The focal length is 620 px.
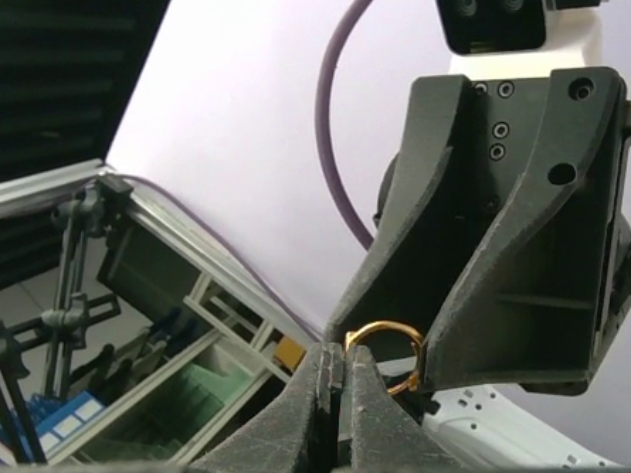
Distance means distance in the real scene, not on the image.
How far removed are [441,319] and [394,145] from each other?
65.6 centimetres

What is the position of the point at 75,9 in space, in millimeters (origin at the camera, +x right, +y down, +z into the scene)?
(-999, -952, 2738)

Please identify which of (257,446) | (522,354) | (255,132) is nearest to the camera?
(257,446)

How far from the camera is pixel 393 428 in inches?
3.42

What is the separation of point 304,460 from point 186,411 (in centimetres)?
272.9

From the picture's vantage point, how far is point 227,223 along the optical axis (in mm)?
943

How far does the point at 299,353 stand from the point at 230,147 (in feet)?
6.289

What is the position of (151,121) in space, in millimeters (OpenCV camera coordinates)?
(-241, -169, 947)

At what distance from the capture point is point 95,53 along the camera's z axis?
2.982 m

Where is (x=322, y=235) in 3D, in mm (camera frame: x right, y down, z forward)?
(12, 0, 878)

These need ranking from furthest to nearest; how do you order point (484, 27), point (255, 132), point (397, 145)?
point (255, 132) > point (397, 145) > point (484, 27)

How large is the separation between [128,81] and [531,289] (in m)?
3.186

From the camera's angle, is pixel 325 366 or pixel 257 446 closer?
pixel 257 446

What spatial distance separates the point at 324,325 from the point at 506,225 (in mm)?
767

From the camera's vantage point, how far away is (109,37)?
9.900 ft

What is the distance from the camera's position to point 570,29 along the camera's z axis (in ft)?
0.750

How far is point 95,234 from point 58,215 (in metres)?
0.054

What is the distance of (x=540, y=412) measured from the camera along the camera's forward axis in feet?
2.707

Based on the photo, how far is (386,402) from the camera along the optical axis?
9.9 cm

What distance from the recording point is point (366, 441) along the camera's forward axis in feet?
0.269

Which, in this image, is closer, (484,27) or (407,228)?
(407,228)

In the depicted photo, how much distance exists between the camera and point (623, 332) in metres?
0.739

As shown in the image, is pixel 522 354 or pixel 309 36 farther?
pixel 309 36
